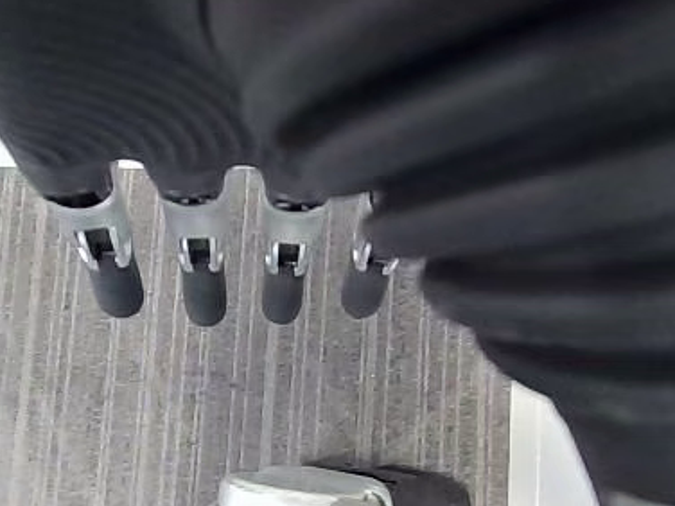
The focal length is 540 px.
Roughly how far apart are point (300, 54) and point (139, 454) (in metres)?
0.58

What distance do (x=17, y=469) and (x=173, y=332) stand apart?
0.23 meters

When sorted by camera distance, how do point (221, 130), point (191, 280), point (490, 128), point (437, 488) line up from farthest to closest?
point (437, 488)
point (191, 280)
point (221, 130)
point (490, 128)

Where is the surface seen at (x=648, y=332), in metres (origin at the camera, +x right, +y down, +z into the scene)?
(0.037, 0.010, 0.066)

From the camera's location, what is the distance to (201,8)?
6.3 cm

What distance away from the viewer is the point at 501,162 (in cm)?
6.4

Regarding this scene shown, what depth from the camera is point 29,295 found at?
2.010ft

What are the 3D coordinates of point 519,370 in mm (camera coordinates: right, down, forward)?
(27, 17, 80)

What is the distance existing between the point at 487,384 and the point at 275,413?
22.2 centimetres

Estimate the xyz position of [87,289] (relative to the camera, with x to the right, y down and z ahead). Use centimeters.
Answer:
(-28.7, 4.2, 61.1)

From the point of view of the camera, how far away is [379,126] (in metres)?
0.07

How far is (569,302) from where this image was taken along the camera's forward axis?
2.67 inches

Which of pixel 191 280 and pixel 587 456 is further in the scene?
pixel 191 280

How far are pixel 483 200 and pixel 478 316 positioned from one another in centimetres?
1.8

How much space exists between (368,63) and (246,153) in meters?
0.04

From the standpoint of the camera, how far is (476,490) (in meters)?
0.53

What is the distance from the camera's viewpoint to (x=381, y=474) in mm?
530

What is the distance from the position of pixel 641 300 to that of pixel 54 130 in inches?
3.35

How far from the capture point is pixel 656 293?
64 millimetres

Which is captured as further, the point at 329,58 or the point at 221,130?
the point at 221,130

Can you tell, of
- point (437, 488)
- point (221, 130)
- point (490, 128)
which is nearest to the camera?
point (490, 128)

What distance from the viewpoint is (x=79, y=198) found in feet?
0.37

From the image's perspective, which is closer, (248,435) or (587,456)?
(587,456)
